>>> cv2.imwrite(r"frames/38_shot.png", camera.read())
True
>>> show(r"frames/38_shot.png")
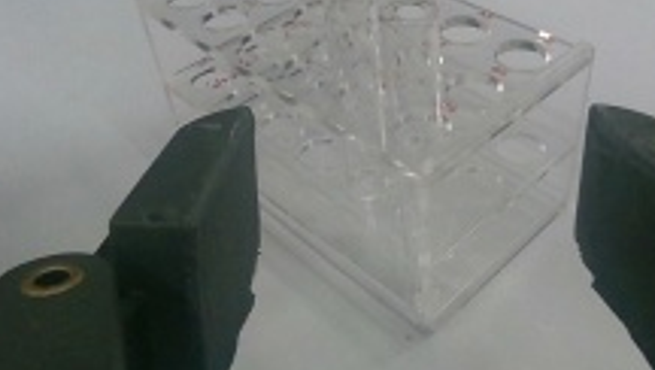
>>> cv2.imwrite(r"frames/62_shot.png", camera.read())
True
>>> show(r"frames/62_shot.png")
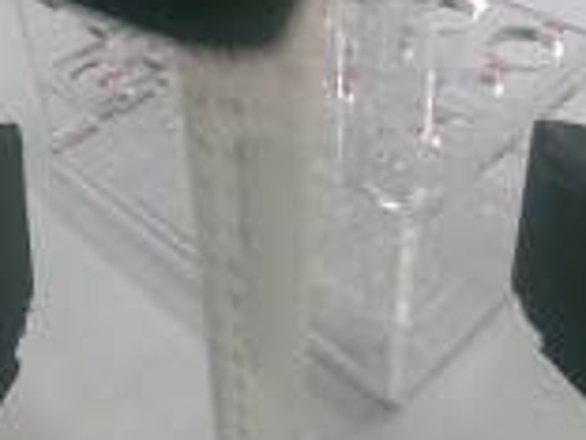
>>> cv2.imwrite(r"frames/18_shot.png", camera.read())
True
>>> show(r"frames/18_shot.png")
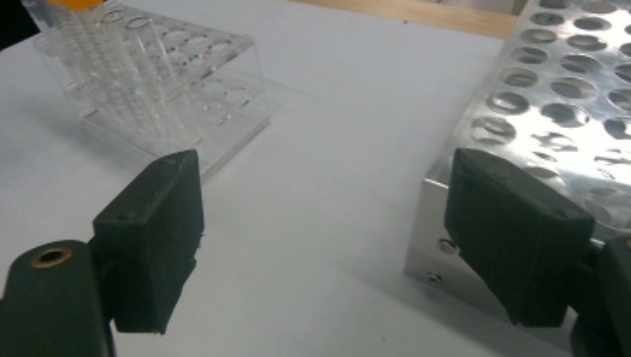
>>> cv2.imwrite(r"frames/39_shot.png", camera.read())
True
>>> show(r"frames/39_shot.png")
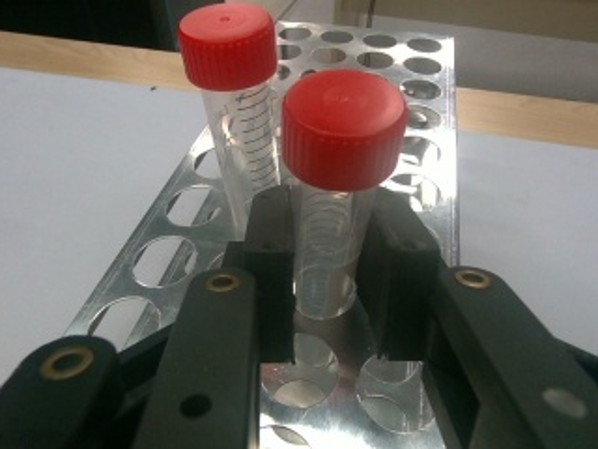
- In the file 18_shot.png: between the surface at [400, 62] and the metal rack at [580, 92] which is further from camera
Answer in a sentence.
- As for the surface at [400, 62] and the metal rack at [580, 92], the farther away is the surface at [400, 62].
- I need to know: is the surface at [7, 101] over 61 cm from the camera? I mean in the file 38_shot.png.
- no
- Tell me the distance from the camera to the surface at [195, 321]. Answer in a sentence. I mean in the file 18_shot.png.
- The z-distance from the camera to the surface at [195, 321] is 19.1 cm.
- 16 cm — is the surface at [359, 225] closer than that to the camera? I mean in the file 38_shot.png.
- no
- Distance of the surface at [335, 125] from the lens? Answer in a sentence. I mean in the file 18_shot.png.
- Seen from the camera, the surface at [335, 125] lies at a depth of 29.1 cm.
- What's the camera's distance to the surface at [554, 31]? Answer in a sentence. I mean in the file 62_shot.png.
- The surface at [554, 31] appears at a camera distance of 20.5 cm.
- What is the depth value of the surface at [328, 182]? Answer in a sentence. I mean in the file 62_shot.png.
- Relative to the camera, the surface at [328, 182] sits at a depth of 18.0 cm.
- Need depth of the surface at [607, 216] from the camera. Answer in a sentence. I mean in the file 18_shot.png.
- The range from the camera to the surface at [607, 216] is 13.3 cm.
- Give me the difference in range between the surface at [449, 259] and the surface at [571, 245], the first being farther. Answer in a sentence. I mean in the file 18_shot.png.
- Measured from the camera, the surface at [449, 259] sits behind the surface at [571, 245] by 10.3 cm.
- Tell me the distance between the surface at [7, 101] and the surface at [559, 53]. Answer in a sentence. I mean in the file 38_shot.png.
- A string stretched from the surface at [7, 101] to the surface at [559, 53] would measure 27.1 cm.
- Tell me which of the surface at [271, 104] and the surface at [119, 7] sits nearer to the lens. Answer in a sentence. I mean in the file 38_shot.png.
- Between the surface at [271, 104] and the surface at [119, 7], the one that comes first in depth is the surface at [271, 104].
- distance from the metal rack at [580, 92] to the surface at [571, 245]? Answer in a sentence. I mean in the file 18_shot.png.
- Between the metal rack at [580, 92] and the surface at [571, 245], the distance is 14.3 cm.
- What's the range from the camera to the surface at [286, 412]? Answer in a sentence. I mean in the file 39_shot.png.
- Measured from the camera, the surface at [286, 412] is 8.3 cm away.
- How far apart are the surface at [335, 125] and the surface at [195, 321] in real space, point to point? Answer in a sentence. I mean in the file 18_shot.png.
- The distance separating the surface at [335, 125] and the surface at [195, 321] is roughly 17.1 cm.
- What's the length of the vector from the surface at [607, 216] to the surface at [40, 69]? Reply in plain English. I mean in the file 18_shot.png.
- Straight-line distance, the surface at [607, 216] to the surface at [40, 69]: 48.9 cm.
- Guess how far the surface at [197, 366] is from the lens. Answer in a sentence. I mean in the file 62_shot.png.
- The z-distance from the camera to the surface at [197, 366] is 22.2 cm.
